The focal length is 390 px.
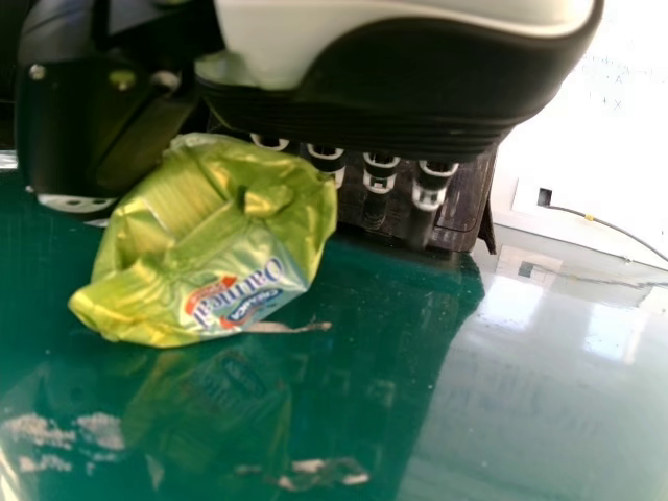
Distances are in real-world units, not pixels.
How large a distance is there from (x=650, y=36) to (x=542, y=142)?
294 mm

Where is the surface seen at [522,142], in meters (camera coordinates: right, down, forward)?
(0.282, -0.182, 0.646)

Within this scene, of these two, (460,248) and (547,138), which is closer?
(460,248)

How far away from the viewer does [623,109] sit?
22.37 inches

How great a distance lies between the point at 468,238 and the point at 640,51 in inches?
24.70

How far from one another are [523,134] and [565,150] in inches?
3.13

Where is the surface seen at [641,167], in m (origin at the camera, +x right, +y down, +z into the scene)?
(0.472, -0.132, 0.559)

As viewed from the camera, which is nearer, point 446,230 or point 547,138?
point 446,230

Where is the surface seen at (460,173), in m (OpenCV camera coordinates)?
(0.056, -0.041, 0.217)

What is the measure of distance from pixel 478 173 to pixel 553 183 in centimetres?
48.5

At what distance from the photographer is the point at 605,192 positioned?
1.912 ft

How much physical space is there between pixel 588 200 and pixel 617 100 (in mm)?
191

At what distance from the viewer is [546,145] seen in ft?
2.063

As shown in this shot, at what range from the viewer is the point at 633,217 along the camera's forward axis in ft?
1.836

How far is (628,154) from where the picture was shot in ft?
1.865

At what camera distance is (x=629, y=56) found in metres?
0.547

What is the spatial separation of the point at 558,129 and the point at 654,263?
28.1cm

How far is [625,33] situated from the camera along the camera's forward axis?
21.28 inches

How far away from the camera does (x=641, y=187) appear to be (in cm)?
55.7

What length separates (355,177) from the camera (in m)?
0.226
